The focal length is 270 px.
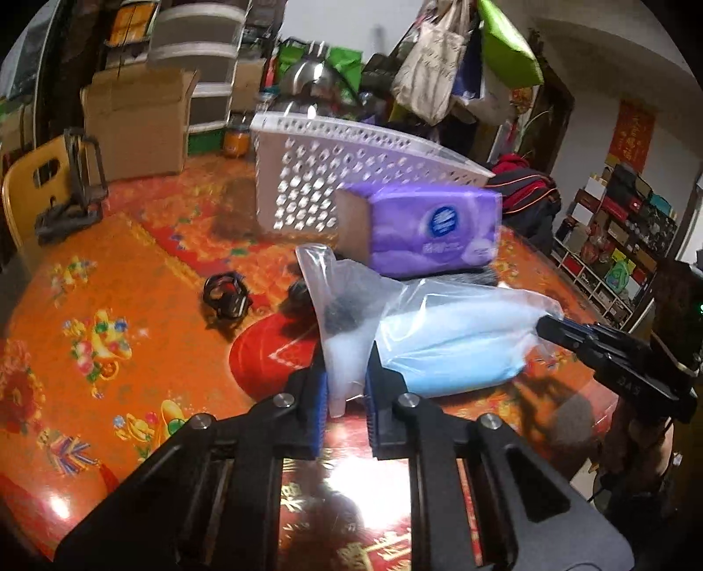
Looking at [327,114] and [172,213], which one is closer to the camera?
[172,213]

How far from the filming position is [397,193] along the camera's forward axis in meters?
0.17

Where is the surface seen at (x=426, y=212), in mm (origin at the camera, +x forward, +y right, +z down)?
(180, 58, -47)

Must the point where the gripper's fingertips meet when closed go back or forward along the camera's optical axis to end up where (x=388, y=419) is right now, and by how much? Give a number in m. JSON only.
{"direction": "back", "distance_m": 0.055}

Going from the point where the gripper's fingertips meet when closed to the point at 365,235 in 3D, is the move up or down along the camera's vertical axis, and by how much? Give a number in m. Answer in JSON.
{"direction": "up", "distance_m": 0.065}

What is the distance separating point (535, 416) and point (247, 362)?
24.2 cm

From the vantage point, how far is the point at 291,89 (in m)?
0.42

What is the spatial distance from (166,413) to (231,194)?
0.33m

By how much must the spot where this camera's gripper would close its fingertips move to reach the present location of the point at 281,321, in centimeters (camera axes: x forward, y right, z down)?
(7.8, -4.9, -0.1)

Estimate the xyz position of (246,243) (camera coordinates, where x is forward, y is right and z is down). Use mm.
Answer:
(280, -106, -38)

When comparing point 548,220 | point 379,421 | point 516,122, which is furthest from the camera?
point 516,122

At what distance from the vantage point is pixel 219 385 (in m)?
0.15

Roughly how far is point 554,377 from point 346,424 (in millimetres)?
230

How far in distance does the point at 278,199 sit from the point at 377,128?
0.27m

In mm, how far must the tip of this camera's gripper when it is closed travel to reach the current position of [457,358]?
82

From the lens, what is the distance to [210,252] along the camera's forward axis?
256 mm

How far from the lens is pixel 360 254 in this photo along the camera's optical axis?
0.20 meters

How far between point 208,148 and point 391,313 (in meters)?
0.62

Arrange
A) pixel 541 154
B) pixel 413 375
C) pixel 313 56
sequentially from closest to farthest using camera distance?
1. pixel 413 375
2. pixel 313 56
3. pixel 541 154

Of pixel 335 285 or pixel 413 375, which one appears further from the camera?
pixel 413 375

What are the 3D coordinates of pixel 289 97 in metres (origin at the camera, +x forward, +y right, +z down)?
(0.436, -0.106, -0.354)

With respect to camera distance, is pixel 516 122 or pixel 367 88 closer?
pixel 367 88

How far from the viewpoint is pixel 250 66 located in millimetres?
730

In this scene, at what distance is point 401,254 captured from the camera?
0.18 meters

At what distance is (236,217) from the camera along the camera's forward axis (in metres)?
0.32

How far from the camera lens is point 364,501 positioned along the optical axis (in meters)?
0.11

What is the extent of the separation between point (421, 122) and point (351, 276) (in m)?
1.12
